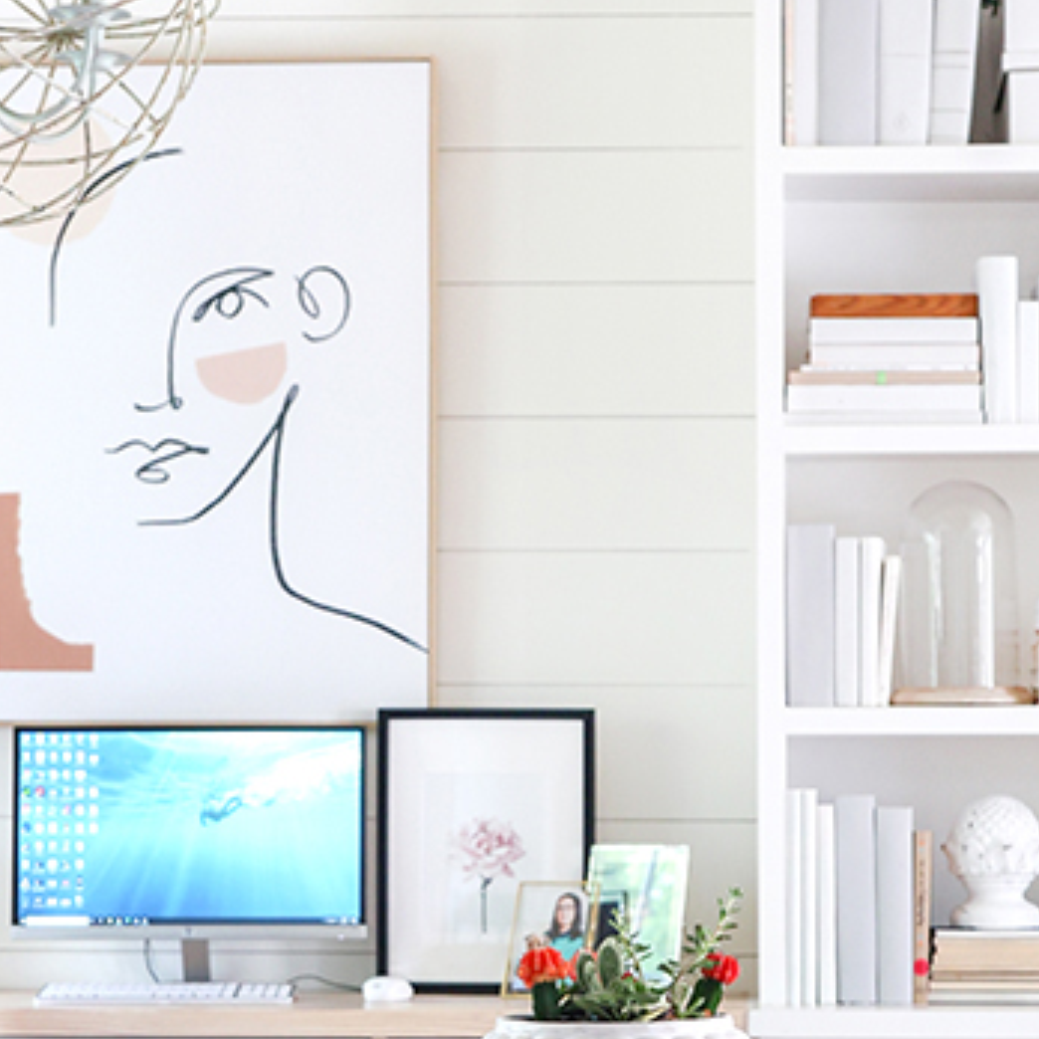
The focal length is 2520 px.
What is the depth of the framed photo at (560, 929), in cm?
398.0
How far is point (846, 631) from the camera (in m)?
3.768
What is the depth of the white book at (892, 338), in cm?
377.0
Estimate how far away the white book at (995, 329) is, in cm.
376.4
